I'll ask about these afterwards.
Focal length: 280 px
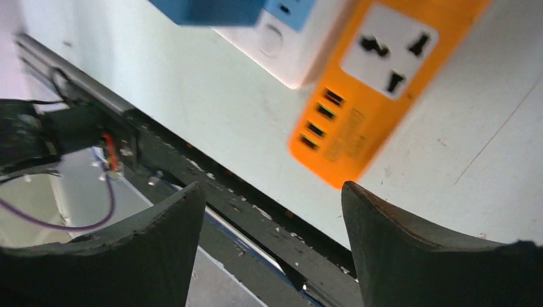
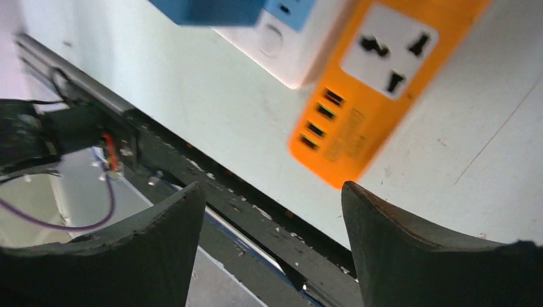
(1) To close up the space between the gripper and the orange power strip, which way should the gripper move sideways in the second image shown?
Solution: right
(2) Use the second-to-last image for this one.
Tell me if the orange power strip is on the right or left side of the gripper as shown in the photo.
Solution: right
